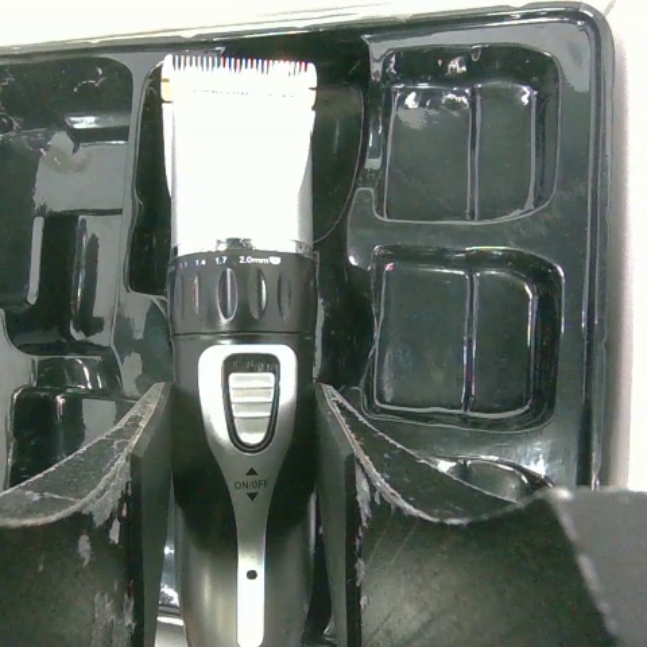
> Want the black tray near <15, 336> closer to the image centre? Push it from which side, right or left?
left
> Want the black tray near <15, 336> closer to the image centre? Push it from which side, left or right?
left
